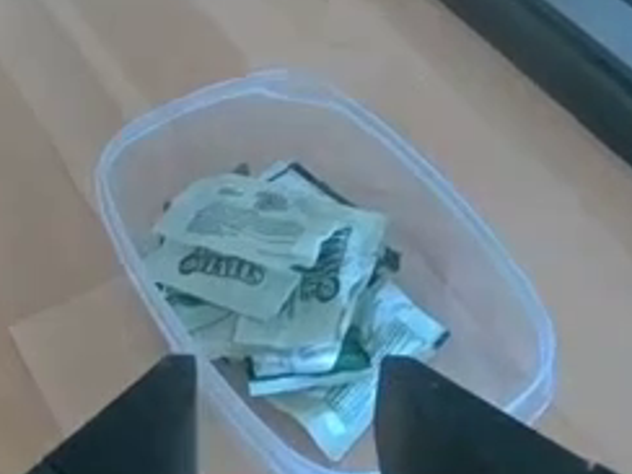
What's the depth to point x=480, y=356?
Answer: The camera is 28.1 cm from point x=480, y=356.
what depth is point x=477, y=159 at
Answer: The camera is 32.9 cm from point x=477, y=159.
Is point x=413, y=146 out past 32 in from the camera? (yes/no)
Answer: No
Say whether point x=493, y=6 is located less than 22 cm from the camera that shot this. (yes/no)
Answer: No
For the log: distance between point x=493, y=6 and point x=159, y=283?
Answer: Looks like 20.1 cm.
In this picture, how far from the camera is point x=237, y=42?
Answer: I'd estimate 36.5 cm.
